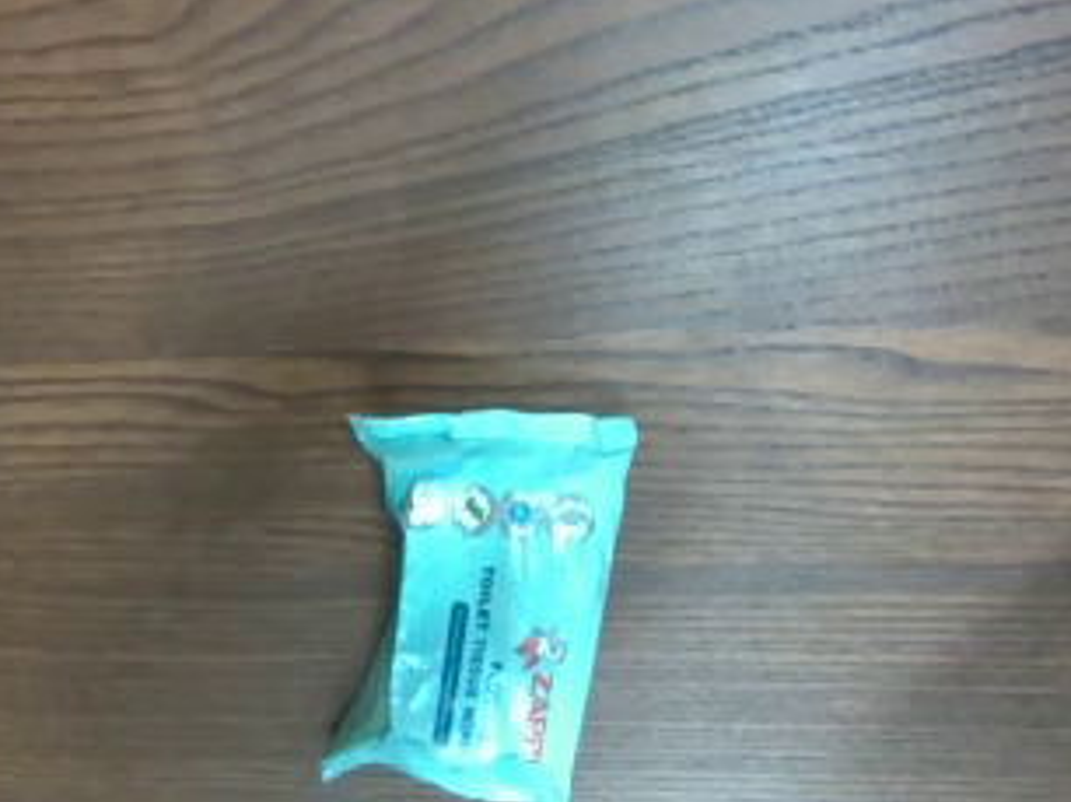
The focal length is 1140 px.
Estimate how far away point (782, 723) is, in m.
0.363
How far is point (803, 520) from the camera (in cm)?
35.1
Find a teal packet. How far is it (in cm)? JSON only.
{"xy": [505, 481], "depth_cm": 34.3}
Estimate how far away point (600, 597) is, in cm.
34.9
